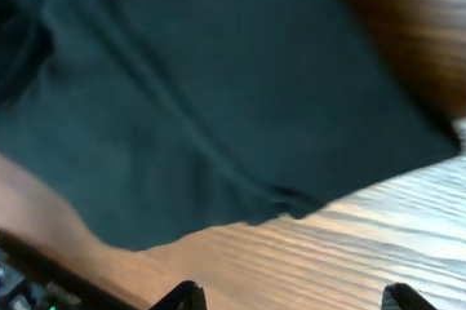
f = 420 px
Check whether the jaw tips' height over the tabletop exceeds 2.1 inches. Yes
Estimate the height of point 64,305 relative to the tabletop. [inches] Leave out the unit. 1.1
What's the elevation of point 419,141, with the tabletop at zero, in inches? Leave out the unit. 0.8
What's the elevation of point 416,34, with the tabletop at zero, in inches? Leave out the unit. 0.0
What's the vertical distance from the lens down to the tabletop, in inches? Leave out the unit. 5.8
